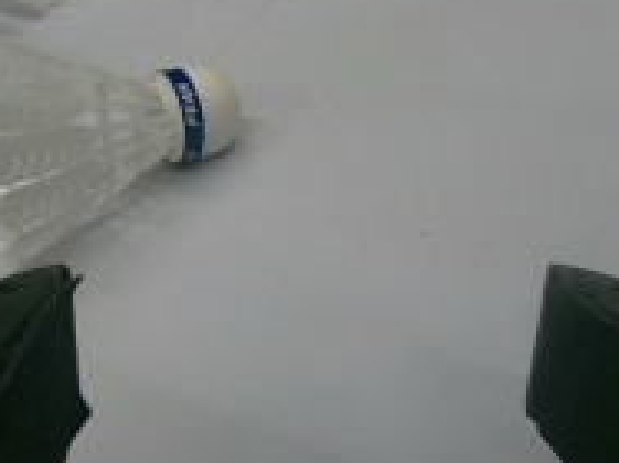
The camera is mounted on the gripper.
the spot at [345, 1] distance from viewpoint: 11 inches
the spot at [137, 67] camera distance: 10 inches
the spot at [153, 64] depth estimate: 10 inches
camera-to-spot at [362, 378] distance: 6 inches
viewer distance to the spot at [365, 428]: 5 inches
